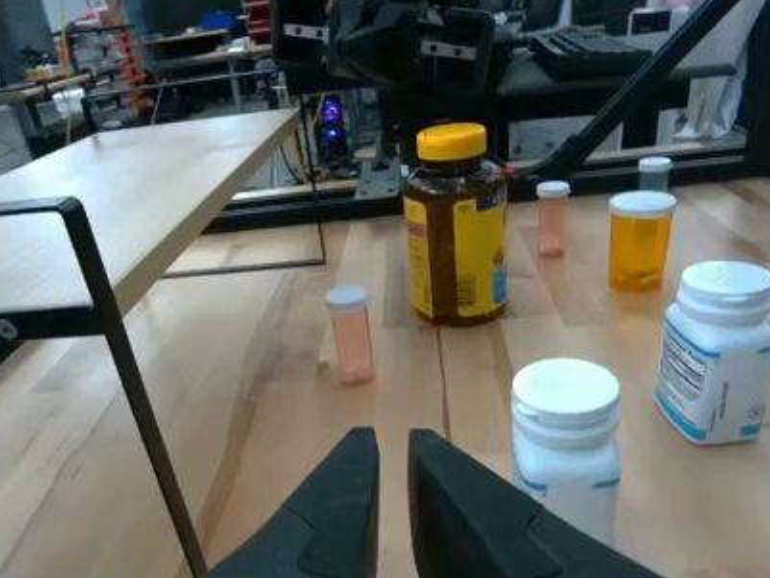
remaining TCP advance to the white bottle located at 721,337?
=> 18.7 cm
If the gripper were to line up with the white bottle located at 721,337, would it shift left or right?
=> right
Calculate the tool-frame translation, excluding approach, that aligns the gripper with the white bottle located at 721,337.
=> right by 17.6 cm; down by 4.3 cm
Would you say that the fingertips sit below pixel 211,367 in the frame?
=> yes
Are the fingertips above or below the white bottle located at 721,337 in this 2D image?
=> below
